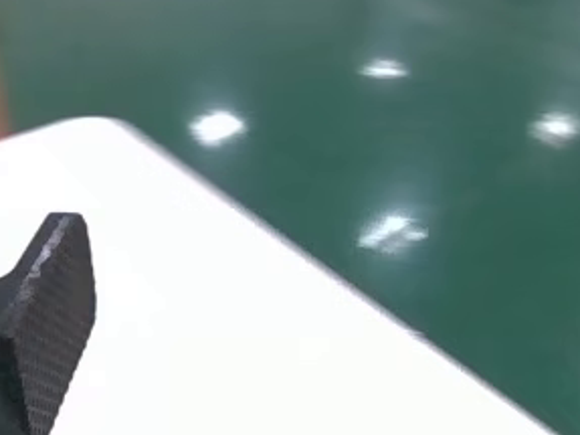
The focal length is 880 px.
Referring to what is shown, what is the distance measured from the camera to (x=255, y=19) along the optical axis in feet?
11.335

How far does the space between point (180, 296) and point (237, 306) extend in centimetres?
4.9

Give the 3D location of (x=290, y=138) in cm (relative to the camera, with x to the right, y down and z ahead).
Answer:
(0.2, -24.7, 273.5)

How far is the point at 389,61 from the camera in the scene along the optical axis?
3.097 metres

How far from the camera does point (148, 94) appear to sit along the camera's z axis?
9.880 feet

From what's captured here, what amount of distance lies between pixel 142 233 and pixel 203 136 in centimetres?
200.4

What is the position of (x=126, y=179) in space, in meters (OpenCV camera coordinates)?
(-0.157, -0.038, 0.857)

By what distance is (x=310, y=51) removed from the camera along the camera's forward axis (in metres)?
3.212

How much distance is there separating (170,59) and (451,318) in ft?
5.347

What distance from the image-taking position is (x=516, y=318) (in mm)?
2041

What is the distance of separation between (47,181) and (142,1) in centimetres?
296.1

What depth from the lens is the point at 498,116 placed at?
9.073 ft

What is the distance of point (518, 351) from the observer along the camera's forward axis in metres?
1.954

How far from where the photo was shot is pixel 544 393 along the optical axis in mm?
1855

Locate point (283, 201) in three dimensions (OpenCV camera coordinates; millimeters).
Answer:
(-15, -48, 2472)

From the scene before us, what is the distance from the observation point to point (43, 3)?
369.0 centimetres
